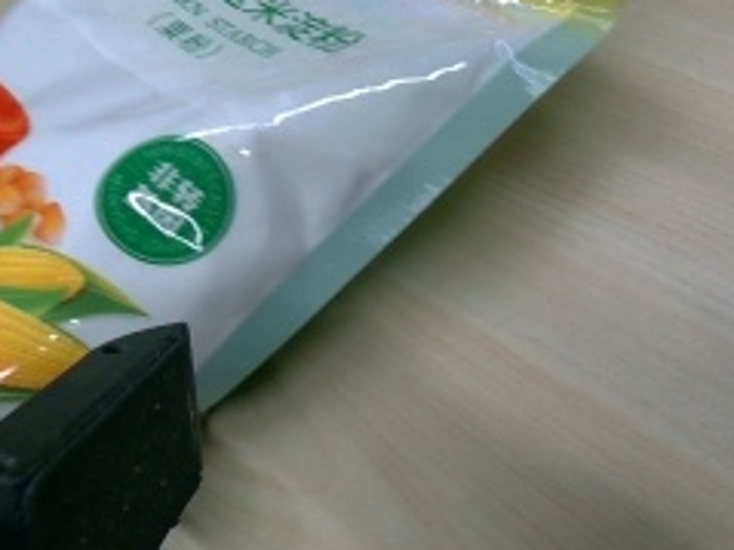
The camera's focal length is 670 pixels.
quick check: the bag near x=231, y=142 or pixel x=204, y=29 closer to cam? the bag near x=231, y=142
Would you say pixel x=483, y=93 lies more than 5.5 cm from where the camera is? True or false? true
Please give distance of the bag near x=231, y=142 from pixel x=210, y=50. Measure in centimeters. 3.3 cm
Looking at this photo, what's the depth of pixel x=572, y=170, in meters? 0.160 m
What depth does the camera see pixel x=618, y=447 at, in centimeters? 13.4 cm
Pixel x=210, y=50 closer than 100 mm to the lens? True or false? false
